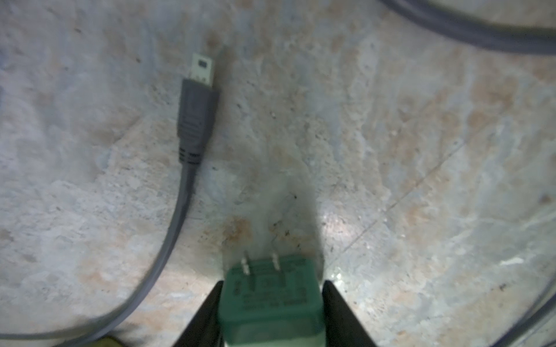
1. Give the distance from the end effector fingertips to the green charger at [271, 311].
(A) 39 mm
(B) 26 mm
B
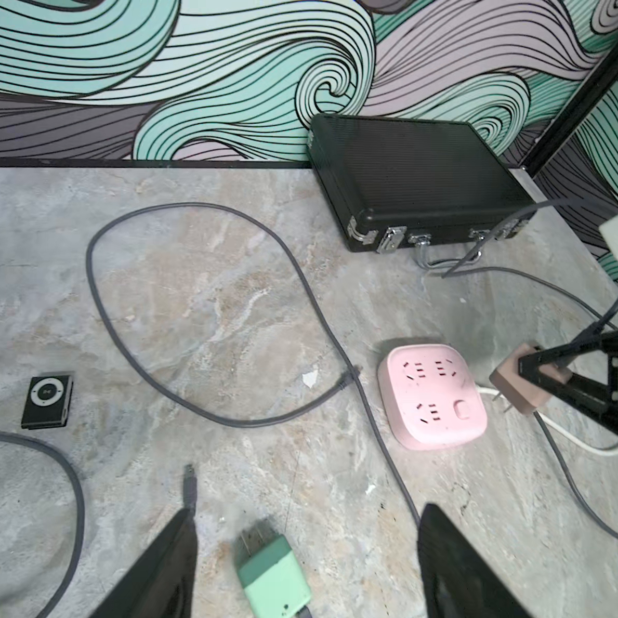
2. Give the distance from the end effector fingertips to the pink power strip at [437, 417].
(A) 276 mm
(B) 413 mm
A
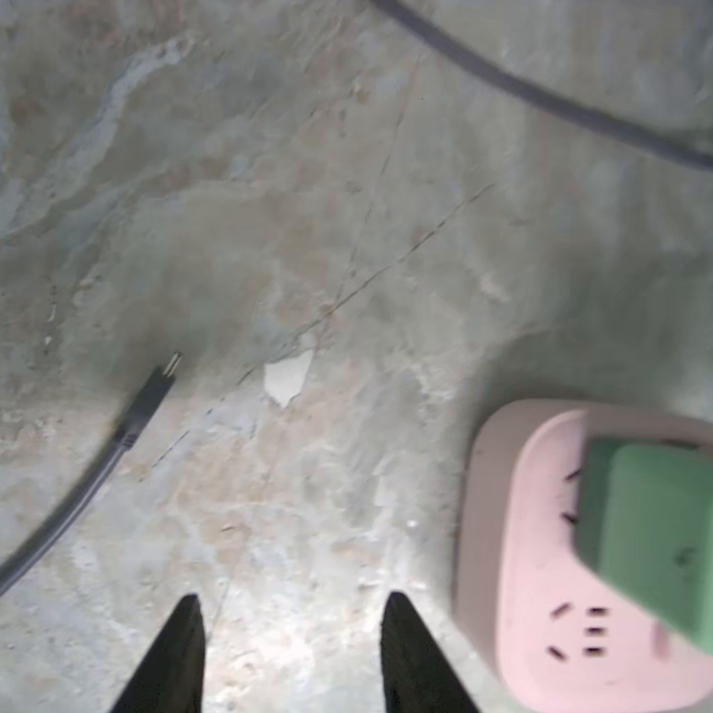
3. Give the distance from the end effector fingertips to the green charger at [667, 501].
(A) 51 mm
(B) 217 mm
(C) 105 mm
C
